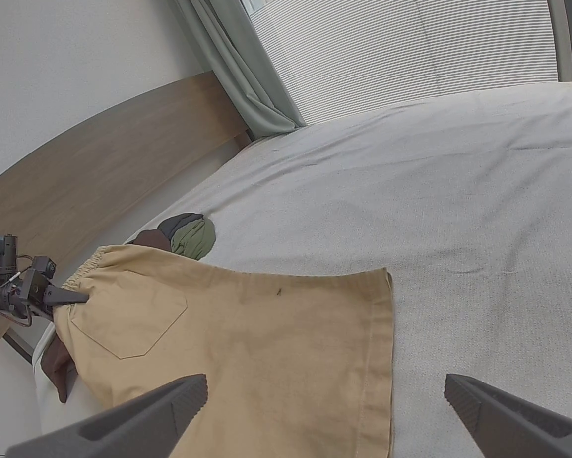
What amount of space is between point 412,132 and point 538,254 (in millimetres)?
501

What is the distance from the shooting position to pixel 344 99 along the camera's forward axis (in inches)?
46.54

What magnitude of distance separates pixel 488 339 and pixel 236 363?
0.771ft

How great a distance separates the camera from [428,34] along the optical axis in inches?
32.67

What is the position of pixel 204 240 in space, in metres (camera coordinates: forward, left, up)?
(0.539, 0.173, -0.023)

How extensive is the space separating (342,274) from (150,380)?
0.779ft

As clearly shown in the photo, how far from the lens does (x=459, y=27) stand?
746 millimetres

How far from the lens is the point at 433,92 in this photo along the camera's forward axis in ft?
3.127

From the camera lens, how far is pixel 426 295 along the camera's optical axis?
0.213 meters

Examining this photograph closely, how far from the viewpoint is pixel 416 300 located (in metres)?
0.214

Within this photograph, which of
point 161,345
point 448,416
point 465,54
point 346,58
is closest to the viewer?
point 448,416

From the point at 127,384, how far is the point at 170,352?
0.207 ft

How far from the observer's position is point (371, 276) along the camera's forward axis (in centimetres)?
24.5

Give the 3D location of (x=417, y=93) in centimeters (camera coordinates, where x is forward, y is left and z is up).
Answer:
(99.2, -57.1, 62.1)

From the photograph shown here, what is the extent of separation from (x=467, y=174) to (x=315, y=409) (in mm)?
387

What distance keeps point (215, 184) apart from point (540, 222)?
3.138 feet

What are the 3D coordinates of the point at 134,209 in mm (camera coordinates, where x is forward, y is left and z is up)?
(1009, 630, 86)

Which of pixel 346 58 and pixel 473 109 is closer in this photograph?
pixel 473 109

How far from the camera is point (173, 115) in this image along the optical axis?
1.136 m

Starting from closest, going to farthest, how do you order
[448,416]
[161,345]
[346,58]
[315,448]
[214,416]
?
[448,416] → [315,448] → [214,416] → [161,345] → [346,58]

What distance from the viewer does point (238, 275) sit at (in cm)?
33.0

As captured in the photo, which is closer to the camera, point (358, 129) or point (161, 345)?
point (161, 345)
